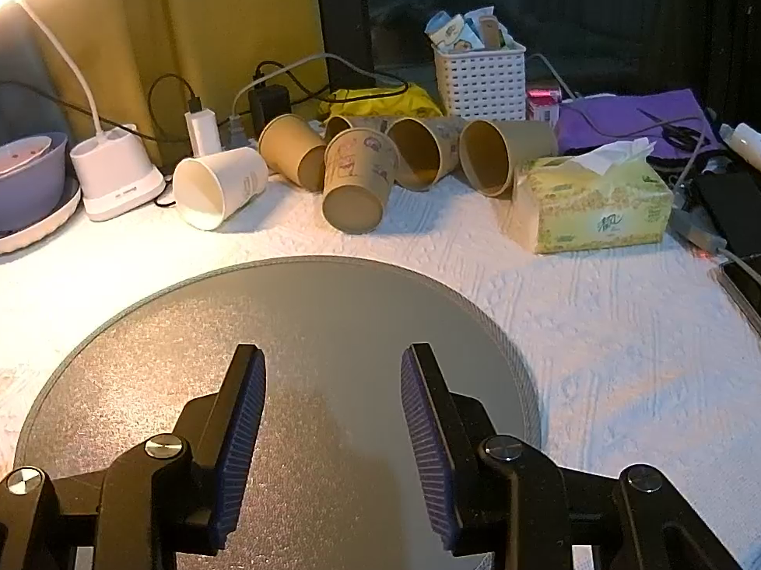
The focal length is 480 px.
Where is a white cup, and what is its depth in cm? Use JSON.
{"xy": [215, 183], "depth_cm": 43.2}
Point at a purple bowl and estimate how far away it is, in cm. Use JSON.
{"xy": [12, 201], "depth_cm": 45.1}
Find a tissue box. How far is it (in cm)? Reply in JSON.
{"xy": [591, 201], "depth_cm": 32.4}
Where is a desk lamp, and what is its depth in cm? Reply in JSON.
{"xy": [115, 173], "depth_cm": 53.5}
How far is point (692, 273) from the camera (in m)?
0.293
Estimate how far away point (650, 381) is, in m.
0.228
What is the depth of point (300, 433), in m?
0.243
